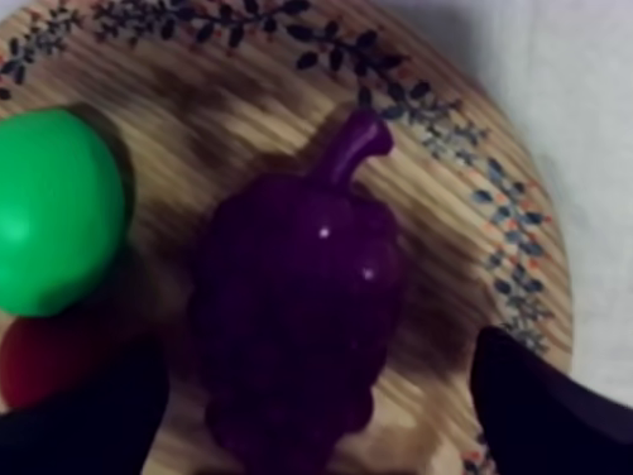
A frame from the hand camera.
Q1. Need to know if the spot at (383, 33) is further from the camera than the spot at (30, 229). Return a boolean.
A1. true

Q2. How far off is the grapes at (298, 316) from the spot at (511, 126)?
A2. ~9.5 cm

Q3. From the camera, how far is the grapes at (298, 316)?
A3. ~12.3 cm

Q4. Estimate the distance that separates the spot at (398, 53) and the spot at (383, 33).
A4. ~0.8 cm

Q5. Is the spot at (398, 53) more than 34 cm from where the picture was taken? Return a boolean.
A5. false

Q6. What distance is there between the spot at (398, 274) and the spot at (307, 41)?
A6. ~8.1 cm

